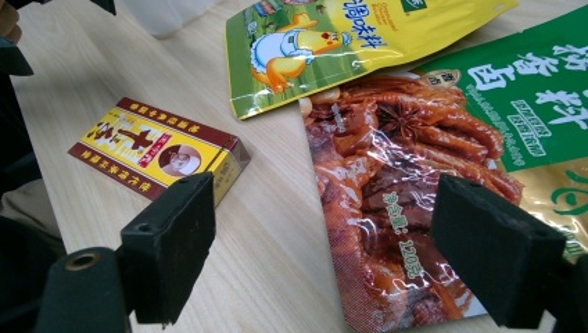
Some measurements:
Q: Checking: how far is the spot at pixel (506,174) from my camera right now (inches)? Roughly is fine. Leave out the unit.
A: 6
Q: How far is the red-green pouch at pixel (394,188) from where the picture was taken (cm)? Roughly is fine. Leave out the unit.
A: 16
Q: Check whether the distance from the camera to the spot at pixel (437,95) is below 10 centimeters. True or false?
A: False
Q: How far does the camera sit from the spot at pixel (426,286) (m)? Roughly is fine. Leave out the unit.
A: 0.13
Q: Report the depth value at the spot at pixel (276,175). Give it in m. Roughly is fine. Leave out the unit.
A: 0.19
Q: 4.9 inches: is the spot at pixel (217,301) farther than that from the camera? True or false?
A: True
